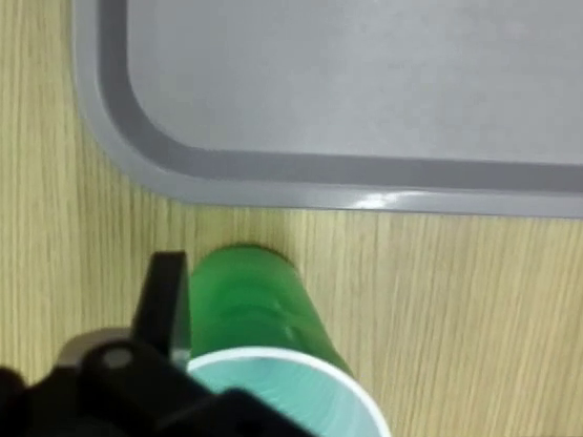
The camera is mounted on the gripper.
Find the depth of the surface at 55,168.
around 32.9cm
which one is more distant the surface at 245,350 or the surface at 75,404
the surface at 245,350
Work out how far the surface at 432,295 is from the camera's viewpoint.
around 36.8cm
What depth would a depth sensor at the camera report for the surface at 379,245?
around 35.7cm
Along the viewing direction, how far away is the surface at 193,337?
around 25.9cm
